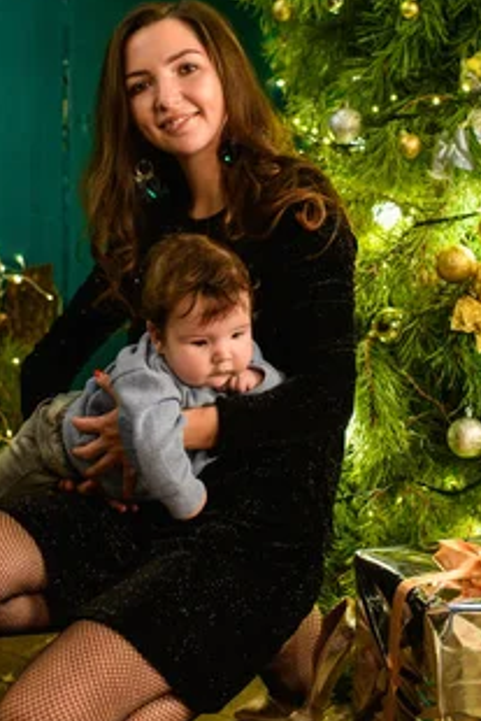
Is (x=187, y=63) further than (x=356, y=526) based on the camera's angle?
No

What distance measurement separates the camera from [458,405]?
8.94 feet

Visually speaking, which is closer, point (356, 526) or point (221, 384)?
point (221, 384)

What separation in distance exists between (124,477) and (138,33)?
2.43 ft

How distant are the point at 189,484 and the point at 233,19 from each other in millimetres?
2405

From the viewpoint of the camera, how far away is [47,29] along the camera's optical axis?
3.71 m

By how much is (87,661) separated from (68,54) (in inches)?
84.0

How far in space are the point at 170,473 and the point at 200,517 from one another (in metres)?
0.13

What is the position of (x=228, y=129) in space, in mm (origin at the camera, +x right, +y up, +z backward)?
(-20, 390, -2373)

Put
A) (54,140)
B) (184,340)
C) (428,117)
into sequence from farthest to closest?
(54,140) → (428,117) → (184,340)

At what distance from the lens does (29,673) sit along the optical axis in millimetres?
2072

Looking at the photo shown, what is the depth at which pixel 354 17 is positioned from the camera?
275 cm

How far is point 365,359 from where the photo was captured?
8.64 ft

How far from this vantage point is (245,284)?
7.15 feet

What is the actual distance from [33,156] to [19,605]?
169 centimetres

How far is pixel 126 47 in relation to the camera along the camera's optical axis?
2373 mm

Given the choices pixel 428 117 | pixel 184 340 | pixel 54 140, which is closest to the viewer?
pixel 184 340

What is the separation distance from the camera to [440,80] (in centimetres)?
265

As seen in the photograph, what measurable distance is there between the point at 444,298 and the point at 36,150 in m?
1.50

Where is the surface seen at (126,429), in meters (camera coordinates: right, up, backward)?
(-0.17, -0.10, -2.12)

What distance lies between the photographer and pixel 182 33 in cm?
233

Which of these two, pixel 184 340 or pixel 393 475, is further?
pixel 393 475

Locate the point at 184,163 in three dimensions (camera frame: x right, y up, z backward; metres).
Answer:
(-0.10, 0.34, -2.42)
